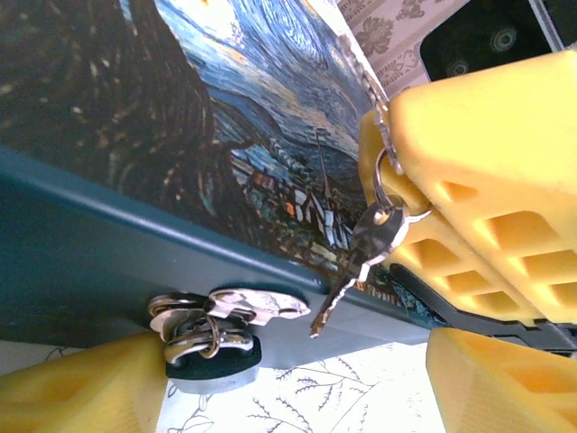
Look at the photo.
<question>How far does the key seen at column 381, row 229 sit to either side of the jaws, in millimeters? Use a full sentence.</question>
<answer>Measured left/right from the fingertips, the key seen at column 381, row 229 sits 15 millimetres right.</answer>
<question>From the hand camera, give the key seen at column 381, row 229's vertical offset from the gripper centerline. Give it in millimeters. Use a full sentence.</question>
<answer>In the eye-in-hand camera, the up/down gap between the gripper's aim and the key seen at column 381, row 229 is 41 millimetres up.</answer>
